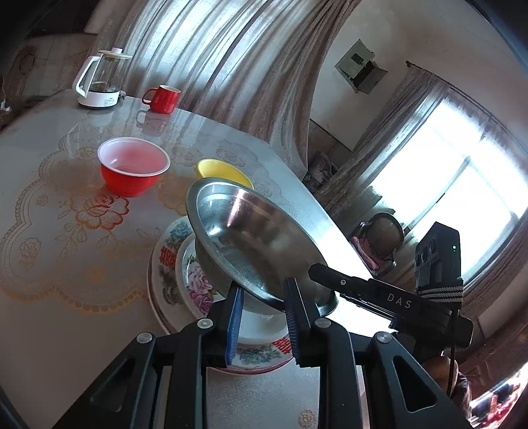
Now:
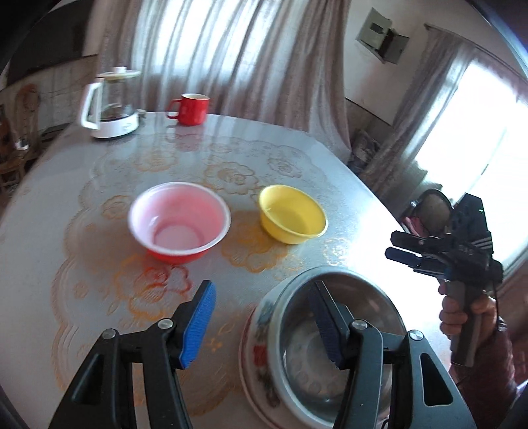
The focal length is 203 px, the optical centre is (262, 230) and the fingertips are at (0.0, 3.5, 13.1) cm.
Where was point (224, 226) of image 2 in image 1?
[164, 167]
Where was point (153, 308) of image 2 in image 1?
[94, 220]
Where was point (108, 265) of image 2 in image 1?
[69, 188]
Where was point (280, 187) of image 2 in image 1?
[217, 162]
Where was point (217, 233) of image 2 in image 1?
[157, 170]
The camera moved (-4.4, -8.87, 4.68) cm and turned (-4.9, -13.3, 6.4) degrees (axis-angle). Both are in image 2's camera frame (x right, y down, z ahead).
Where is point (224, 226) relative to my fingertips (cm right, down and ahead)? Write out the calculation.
In image 1: (164, 167)
Lens distortion: too large to triangulate
Depth ≈ 21.5 cm
Right of the camera = (x − centre x) × depth / focal length = (224 − 262) × 21.5 / 203 = -4.0 cm
Down from the camera = (y − centre y) × depth / focal length = (226 − 230) × 21.5 / 203 = -0.4 cm
Offset = (right, down, depth) − fingertips = (-4.0, -0.4, 21.5) − (0.0, 3.5, 13.1) = (-4.0, -3.9, 8.4) cm
Would the fingertips close on that exact spot? no
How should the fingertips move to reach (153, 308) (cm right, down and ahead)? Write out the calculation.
In image 1: (94, 220)
Lens distortion: too large to triangulate
Depth ≈ 17.5 cm
Right of the camera ≈ -11.1 cm
Down from the camera ≈ 8.0 cm
Offset = (right, down, depth) − fingertips = (-11.1, 8.0, 17.5) − (0.0, 3.5, 13.1) = (-11.1, 4.5, 4.4) cm
Would the fingertips close on that exact spot? no
